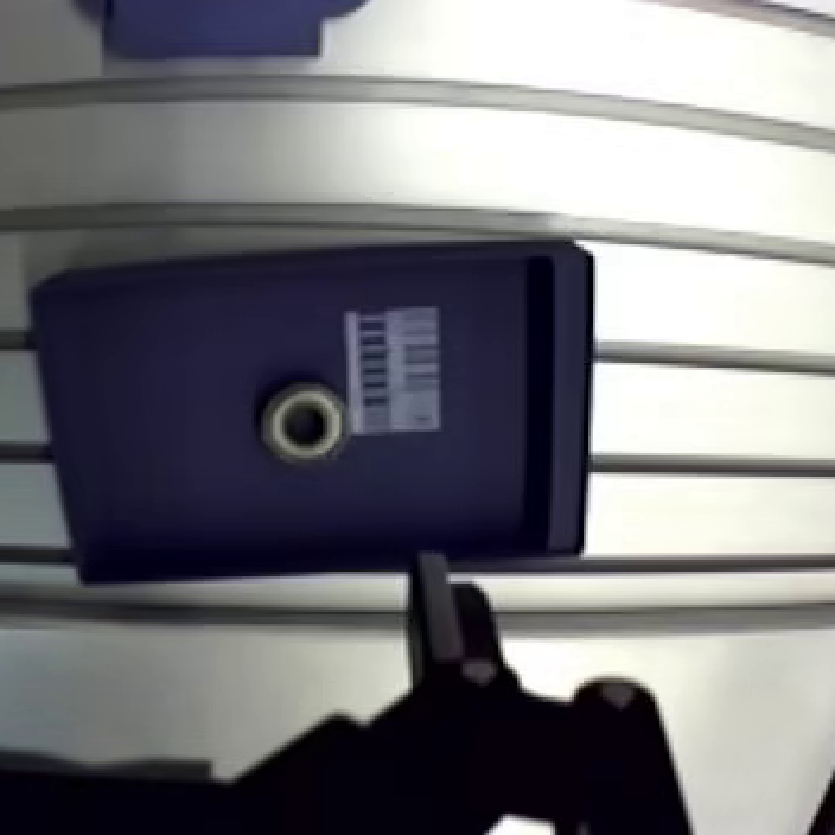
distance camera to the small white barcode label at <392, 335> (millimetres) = 353
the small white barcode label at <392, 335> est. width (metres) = 0.036
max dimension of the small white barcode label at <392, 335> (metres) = 0.050
